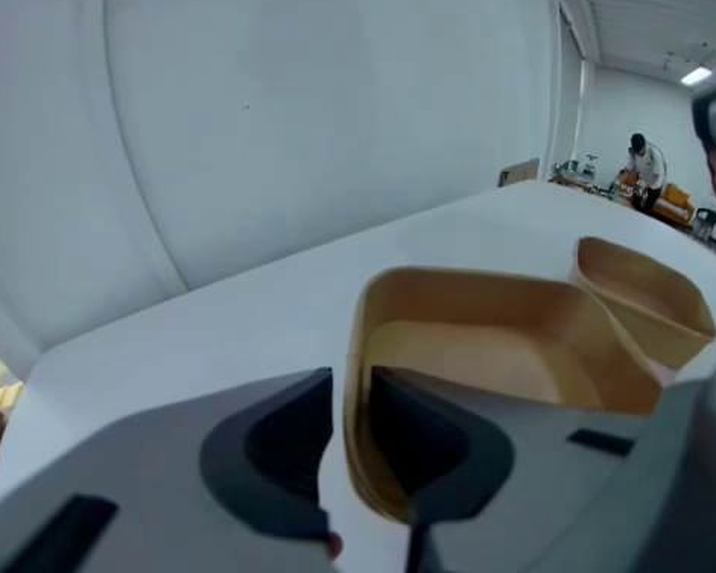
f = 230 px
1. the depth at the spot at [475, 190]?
25.9 in
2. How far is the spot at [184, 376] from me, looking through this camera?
7.3 in
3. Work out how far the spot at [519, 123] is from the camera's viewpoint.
26.7 in
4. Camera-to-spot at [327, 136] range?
12.6 in
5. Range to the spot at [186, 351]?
8.1 in
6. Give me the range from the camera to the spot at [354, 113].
12.7 in
